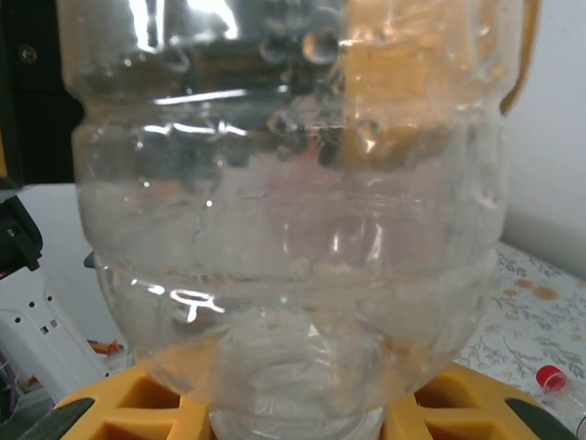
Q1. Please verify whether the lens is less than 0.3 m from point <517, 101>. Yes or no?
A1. No

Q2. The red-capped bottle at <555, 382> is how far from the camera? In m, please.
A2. About 0.480 m from the camera.

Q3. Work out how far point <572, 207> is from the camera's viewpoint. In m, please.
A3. It's 0.701 m away.

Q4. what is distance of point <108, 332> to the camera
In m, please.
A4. Looks like 0.757 m.

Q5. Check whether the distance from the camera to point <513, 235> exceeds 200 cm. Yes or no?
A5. No

